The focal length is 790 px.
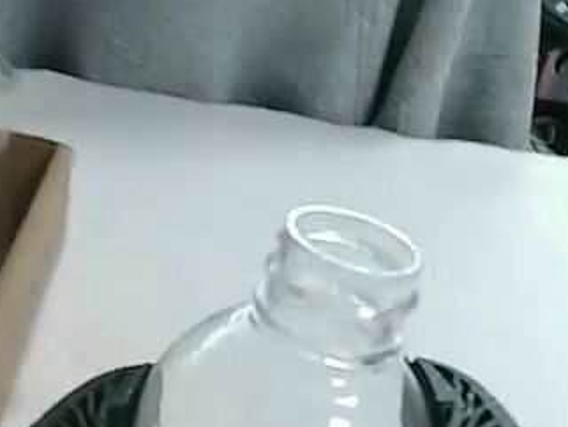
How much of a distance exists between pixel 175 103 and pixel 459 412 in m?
0.430

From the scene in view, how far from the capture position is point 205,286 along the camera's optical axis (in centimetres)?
36.4

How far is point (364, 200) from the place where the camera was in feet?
1.516

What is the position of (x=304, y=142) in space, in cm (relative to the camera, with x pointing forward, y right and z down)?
(50.9, 1.3, -4.5)

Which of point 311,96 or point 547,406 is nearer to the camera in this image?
point 547,406

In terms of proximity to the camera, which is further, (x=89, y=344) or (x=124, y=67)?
(x=124, y=67)

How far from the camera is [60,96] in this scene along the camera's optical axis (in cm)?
49.7

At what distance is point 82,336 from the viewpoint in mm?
321

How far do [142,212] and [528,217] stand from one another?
23.4 cm

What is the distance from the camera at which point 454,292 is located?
0.401 meters

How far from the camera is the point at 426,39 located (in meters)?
0.518

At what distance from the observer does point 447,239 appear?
0.443 metres

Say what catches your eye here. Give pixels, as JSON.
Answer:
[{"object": "clear bottle", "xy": [327, 360]}]

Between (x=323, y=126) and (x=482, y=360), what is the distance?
225 mm

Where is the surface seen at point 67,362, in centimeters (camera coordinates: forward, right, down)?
(30.8, -8.4, 5.8)

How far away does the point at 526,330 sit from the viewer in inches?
15.27
